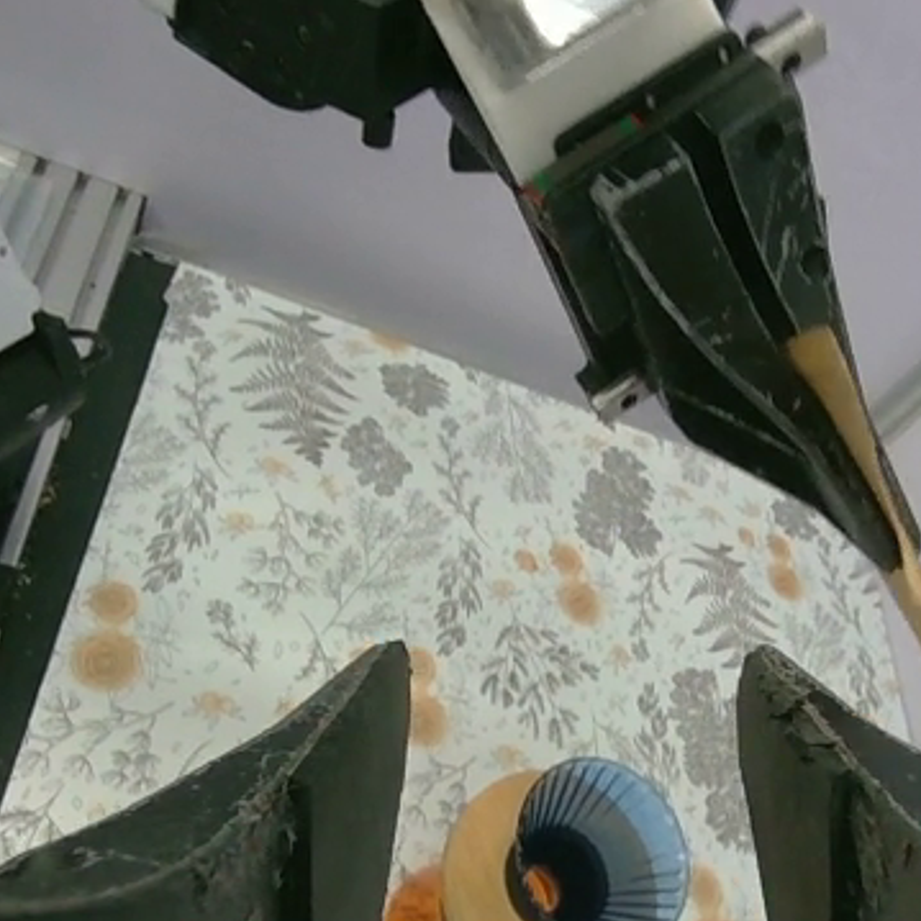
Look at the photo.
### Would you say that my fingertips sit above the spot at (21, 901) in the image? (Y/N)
Y

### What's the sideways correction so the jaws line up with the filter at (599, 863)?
right 1.1 centimeters

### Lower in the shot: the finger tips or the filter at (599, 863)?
the filter at (599, 863)

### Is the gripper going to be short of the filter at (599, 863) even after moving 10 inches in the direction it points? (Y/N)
N

